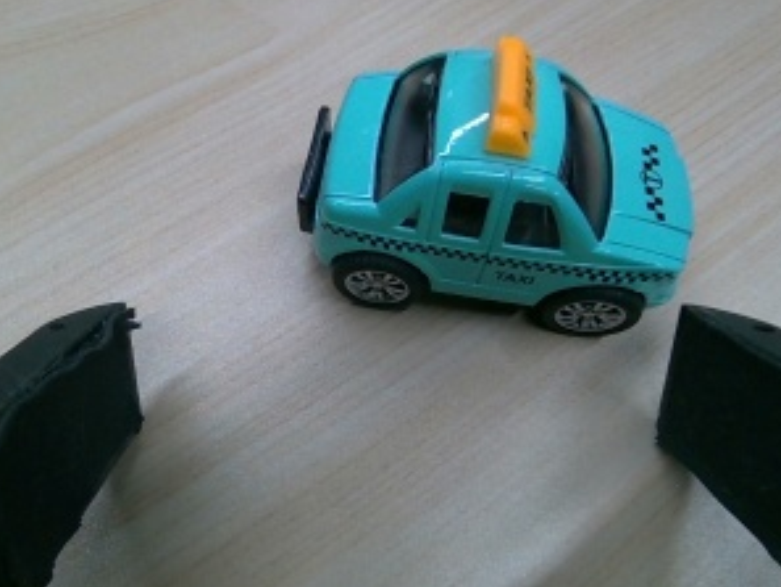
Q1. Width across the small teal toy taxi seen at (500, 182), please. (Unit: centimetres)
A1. Maybe 4.2 cm.

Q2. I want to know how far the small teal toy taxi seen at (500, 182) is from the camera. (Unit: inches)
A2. I'd say 3.4 in.

